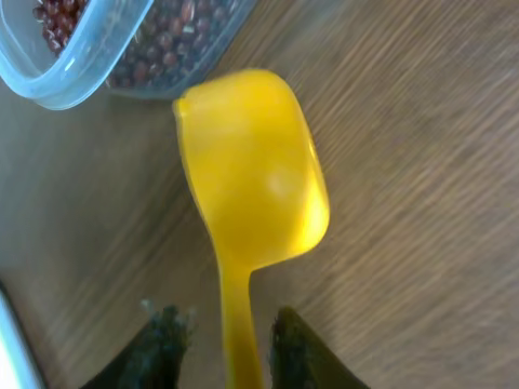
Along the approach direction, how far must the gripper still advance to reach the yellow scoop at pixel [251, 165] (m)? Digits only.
0.031
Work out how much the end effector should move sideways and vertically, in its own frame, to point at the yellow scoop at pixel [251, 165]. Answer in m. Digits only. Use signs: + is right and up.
[0.006, 0.034]
